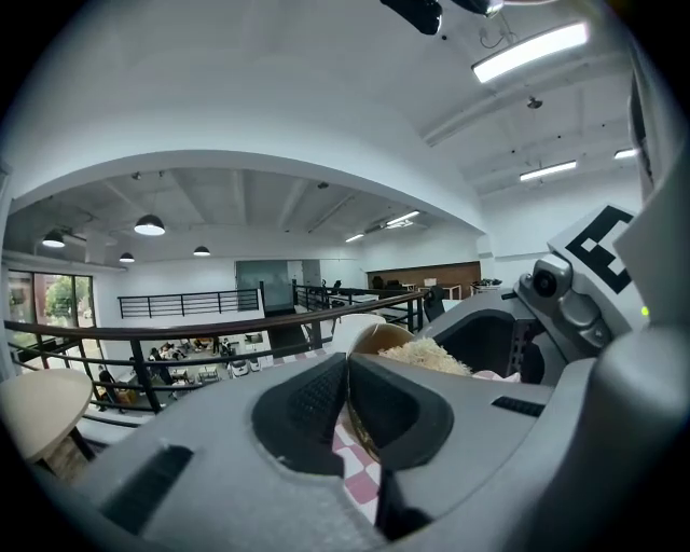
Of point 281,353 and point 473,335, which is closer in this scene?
point 473,335

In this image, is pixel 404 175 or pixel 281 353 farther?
pixel 404 175

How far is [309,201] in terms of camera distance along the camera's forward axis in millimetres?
4529

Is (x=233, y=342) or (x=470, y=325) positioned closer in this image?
(x=470, y=325)

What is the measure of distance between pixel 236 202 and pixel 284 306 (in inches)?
177.71

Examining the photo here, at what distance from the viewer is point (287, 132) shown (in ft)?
3.443

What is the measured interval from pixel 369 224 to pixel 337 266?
2.113 metres

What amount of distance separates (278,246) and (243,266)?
1.682 meters

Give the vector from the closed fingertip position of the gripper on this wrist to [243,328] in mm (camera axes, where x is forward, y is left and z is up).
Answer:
(792, 650, -294)

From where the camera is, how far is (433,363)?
0.086 m

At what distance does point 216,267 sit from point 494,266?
925.2 cm

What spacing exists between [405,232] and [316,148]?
541.9 centimetres

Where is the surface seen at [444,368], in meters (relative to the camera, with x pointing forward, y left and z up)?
(0.080, -0.059, -0.057)

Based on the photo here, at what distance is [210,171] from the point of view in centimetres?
256.4

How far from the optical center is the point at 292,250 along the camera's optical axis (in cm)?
653.2

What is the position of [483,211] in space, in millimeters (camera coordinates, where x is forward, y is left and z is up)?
(3665, -3963, 1766)

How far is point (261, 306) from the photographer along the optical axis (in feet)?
17.530

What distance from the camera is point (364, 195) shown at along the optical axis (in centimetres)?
423.8

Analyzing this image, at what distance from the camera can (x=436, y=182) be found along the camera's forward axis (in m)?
2.215

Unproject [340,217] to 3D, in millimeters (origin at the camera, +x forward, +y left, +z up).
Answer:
(5635, 172, 2012)

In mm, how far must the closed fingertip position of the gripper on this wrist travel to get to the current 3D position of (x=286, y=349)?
1120

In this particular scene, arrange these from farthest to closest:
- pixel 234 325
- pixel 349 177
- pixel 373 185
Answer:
pixel 373 185 → pixel 349 177 → pixel 234 325

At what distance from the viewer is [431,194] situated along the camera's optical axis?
208.9 centimetres

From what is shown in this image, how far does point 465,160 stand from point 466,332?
434.8cm

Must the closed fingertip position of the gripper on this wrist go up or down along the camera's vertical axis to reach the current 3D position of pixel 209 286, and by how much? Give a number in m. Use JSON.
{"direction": "down", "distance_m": 0.434}

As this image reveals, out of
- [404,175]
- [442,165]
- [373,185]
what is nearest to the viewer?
[373,185]

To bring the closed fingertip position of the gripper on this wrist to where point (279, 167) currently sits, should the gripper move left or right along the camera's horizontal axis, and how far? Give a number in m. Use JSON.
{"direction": "left", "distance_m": 0.534}
